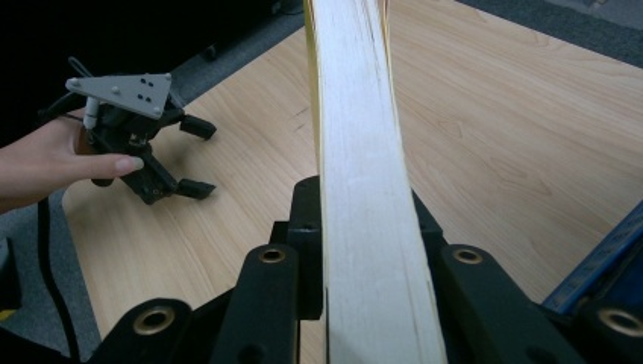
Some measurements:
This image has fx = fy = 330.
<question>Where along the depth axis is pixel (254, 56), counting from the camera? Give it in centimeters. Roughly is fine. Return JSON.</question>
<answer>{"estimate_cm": 152}</answer>
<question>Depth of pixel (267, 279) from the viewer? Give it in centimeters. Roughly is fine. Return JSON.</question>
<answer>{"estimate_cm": 7}</answer>
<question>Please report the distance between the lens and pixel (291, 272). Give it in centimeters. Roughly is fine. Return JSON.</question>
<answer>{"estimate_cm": 7}</answer>
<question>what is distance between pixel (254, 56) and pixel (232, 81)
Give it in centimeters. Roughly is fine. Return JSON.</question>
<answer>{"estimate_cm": 113}</answer>
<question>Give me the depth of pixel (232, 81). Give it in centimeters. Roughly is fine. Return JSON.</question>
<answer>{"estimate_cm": 49}</answer>
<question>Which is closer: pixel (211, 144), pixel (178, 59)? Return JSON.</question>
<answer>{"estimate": "pixel (211, 144)"}</answer>
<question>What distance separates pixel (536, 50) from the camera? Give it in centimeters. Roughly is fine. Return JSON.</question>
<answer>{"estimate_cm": 39}</answer>
